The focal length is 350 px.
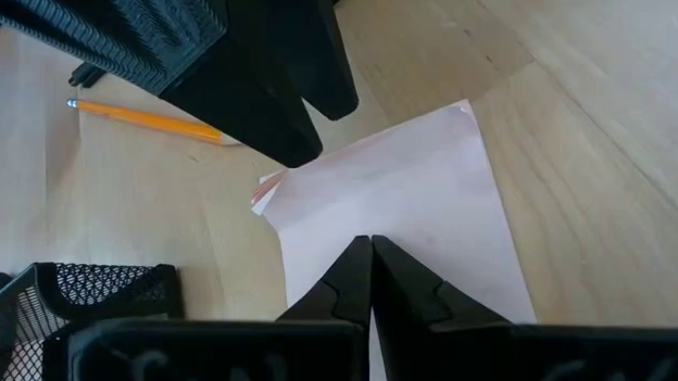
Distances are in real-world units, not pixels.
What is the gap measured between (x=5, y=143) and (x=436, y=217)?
0.41m

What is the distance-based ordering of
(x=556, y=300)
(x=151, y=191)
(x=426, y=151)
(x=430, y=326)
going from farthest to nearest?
1. (x=151, y=191)
2. (x=426, y=151)
3. (x=556, y=300)
4. (x=430, y=326)

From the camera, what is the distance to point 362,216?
0.12 metres

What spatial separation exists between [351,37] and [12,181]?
32.8cm

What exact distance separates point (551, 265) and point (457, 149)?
40 mm

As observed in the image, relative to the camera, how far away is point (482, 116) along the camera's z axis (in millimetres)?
104

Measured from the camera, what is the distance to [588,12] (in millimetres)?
96

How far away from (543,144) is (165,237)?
0.16 m

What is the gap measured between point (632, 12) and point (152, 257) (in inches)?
7.97

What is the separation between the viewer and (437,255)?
0.10 metres

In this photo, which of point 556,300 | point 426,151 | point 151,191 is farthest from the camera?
point 151,191

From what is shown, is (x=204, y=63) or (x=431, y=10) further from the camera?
(x=431, y=10)

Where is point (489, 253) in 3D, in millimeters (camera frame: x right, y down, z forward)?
(41, 17, 95)

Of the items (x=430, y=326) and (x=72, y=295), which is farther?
(x=72, y=295)

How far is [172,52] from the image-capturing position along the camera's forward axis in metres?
0.07

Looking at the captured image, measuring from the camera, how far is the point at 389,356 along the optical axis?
9.4 cm

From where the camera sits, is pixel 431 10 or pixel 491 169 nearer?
pixel 491 169

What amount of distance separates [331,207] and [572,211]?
0.07m

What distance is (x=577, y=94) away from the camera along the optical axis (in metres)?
0.09

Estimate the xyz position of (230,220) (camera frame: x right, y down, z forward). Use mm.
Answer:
(-46, 13, 150)

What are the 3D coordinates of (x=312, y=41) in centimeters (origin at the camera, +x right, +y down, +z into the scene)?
(-0.8, -4.5, 10.6)

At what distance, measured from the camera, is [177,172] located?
178 mm

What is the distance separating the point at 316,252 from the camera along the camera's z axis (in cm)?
12.2
